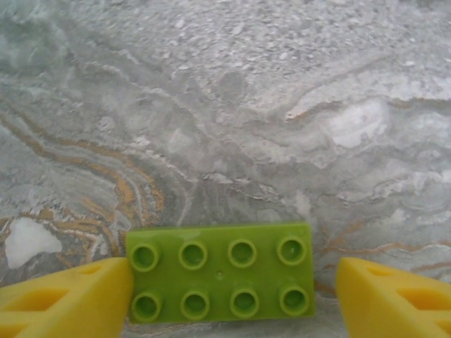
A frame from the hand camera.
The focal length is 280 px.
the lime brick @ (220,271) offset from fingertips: left 4 millimeters / up 0 millimeters / forward 1 millimeter
